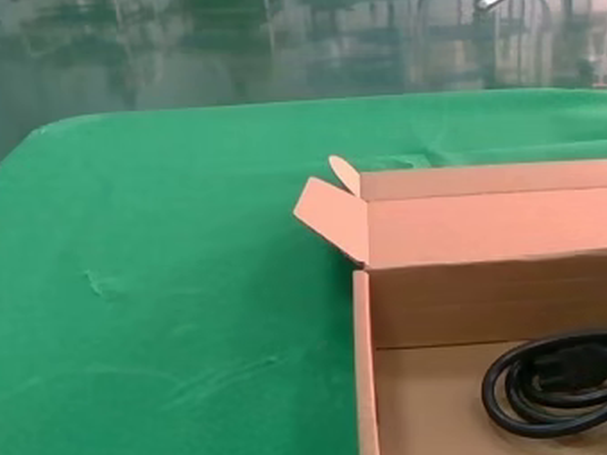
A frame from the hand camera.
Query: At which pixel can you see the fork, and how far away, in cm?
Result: This photo doesn't show any fork.
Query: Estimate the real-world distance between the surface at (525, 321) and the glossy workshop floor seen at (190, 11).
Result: 405.6 cm
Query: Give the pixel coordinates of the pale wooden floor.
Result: I can't see the pale wooden floor here.
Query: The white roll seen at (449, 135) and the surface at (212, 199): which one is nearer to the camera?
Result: I don't see any white roll in this image.
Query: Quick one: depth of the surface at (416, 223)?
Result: 45.6 cm
